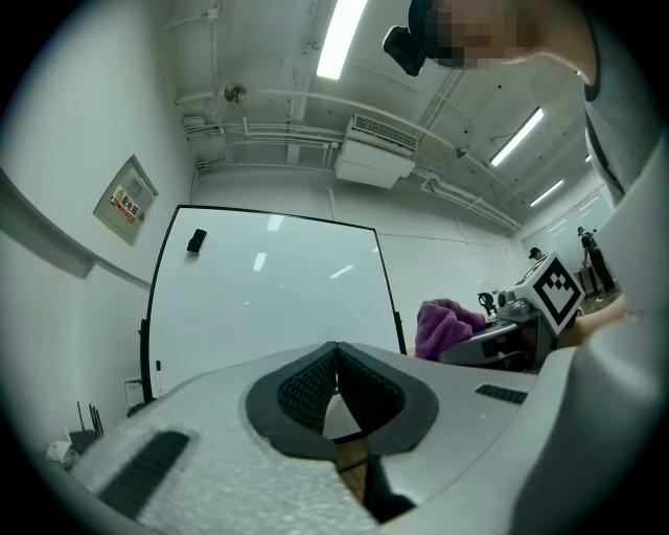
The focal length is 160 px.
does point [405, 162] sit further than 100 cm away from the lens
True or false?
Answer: true
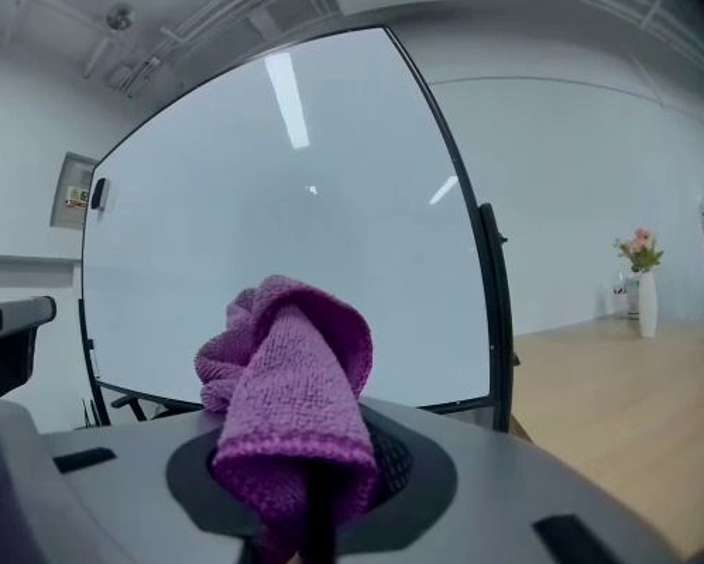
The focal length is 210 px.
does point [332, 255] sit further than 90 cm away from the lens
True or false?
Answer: false
